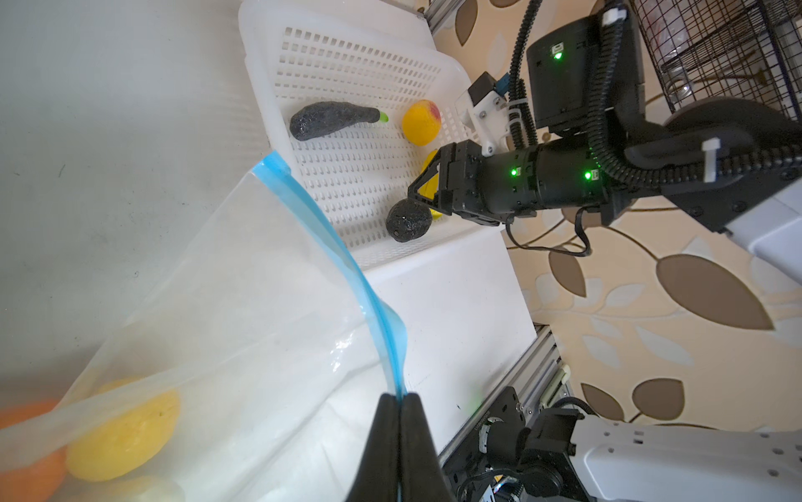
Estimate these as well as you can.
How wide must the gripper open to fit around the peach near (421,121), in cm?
6.5cm or so.

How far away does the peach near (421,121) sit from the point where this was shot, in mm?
About 440mm.

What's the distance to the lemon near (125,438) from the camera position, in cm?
Its depth is about 17.9cm.

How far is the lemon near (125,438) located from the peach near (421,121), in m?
Estimated: 0.450m.

